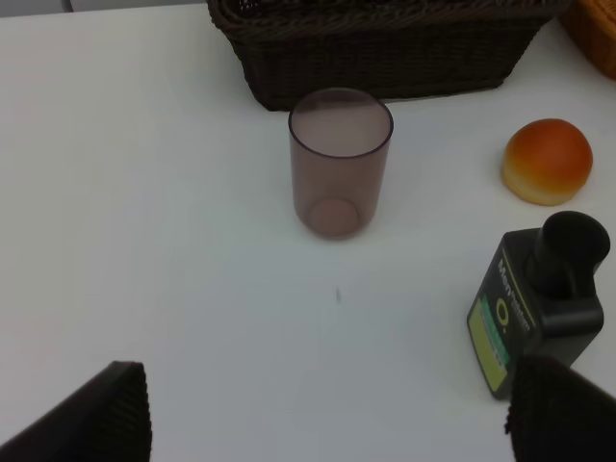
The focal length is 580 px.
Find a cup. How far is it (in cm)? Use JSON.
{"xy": [339, 160], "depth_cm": 35.3}
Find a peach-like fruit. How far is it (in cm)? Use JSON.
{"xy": [548, 160], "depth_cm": 42.9}
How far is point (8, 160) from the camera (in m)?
0.476
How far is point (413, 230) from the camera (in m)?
0.438
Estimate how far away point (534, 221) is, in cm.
44.5
